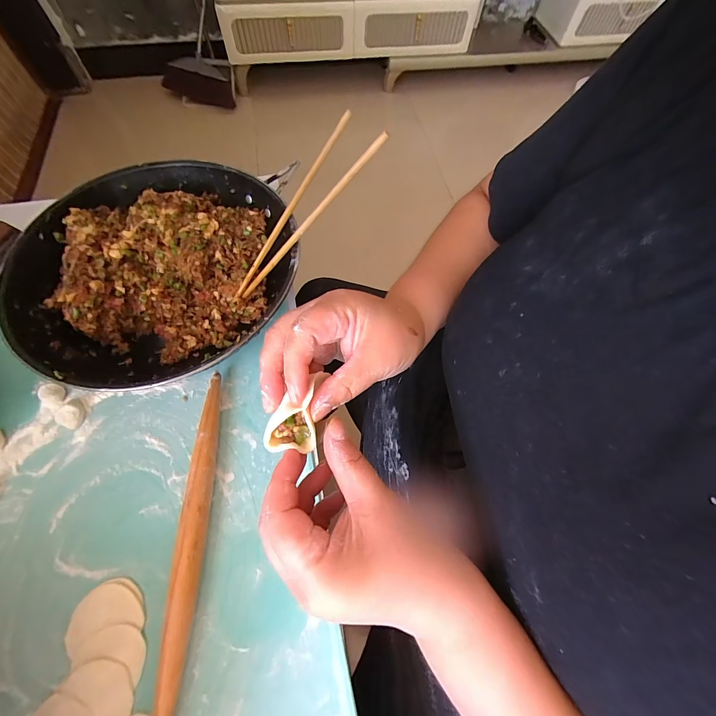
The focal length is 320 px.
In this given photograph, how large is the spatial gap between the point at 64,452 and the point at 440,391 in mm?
412

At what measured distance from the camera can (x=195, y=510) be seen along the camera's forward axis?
0.307m

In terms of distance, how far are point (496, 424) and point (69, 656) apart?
0.410 meters

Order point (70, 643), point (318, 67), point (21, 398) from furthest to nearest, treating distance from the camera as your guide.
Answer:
point (318, 67), point (21, 398), point (70, 643)

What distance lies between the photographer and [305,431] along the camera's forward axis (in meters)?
0.188

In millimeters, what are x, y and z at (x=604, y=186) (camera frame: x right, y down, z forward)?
(130, -90, 167)

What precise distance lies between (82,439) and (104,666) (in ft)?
0.699

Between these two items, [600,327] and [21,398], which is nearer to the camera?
[600,327]

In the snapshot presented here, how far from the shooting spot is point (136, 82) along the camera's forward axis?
5.481ft

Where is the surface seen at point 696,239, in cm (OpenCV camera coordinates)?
(14.4, -5.1, 13.4)

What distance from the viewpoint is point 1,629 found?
0.289 metres

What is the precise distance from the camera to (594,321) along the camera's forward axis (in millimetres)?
155

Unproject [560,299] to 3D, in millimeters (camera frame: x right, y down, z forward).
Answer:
(106, -31, 165)

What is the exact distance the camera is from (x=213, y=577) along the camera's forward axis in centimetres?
30.6

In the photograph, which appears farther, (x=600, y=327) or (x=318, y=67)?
(x=318, y=67)

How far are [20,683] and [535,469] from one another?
45.8cm

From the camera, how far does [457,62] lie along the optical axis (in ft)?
5.376

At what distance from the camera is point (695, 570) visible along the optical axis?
113 millimetres

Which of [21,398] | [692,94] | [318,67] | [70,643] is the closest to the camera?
[692,94]

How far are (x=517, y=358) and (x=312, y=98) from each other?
81.49 inches

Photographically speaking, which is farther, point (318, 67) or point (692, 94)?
point (318, 67)

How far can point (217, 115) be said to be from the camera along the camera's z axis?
176.1 cm

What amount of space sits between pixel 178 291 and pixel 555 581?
1.486ft
